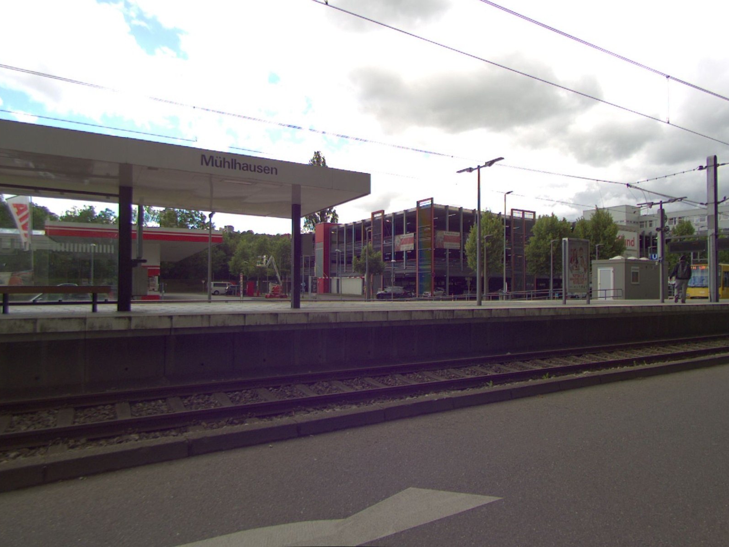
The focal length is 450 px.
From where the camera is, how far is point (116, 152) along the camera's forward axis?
22.8ft

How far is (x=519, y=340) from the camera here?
12426mm

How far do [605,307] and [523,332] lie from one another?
287 cm

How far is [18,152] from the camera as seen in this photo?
652cm

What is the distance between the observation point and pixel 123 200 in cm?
873

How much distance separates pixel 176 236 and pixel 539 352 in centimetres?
3256

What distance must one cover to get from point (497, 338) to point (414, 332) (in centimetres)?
273

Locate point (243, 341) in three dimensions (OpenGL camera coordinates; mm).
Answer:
(-2276, -1221, -8268)

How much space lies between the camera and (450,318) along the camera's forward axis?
10266 mm

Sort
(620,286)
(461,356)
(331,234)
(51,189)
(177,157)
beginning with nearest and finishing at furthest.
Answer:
1. (177,157)
2. (51,189)
3. (461,356)
4. (620,286)
5. (331,234)

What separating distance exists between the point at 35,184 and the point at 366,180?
6.27 m

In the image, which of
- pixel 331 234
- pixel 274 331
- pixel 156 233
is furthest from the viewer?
pixel 331 234

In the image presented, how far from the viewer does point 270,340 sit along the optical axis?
8.60m

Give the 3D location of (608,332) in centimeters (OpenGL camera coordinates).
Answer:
(771, -182, -1470)

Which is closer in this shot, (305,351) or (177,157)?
(177,157)

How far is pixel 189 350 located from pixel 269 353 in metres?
1.51

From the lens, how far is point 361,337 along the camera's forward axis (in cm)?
968

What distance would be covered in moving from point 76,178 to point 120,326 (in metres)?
3.46

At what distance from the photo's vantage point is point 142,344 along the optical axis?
7366 mm

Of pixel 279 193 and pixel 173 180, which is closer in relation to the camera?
pixel 173 180

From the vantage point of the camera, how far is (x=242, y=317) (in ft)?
24.8

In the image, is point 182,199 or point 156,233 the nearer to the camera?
point 182,199

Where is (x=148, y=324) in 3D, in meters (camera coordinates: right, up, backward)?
(-3.36, -0.76, -6.79)
